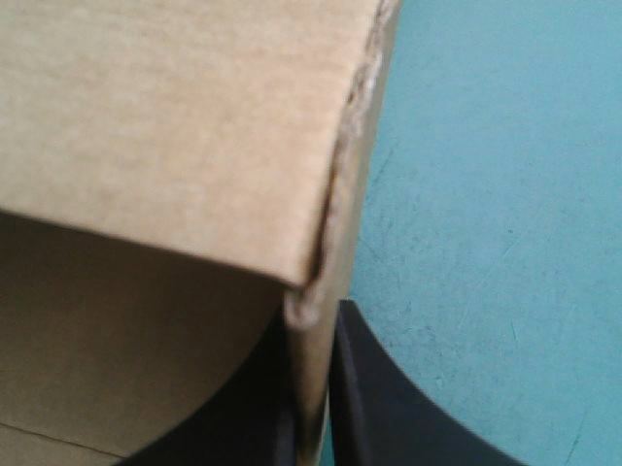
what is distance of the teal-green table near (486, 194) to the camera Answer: Maybe 0.282m.
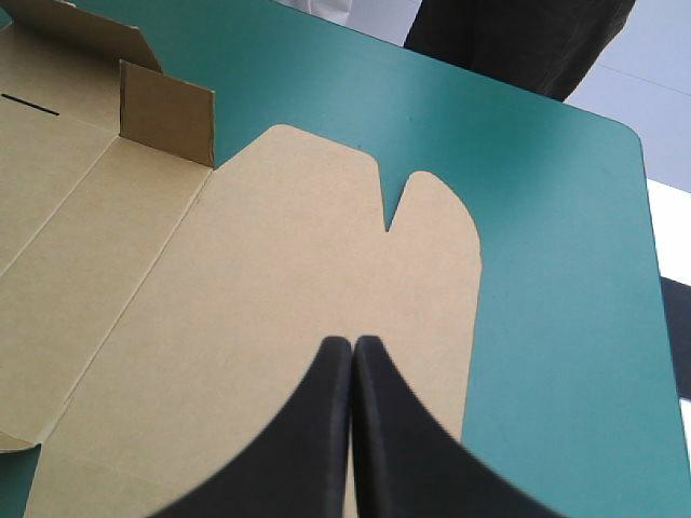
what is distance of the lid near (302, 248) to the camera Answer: Maybe 0.494m.
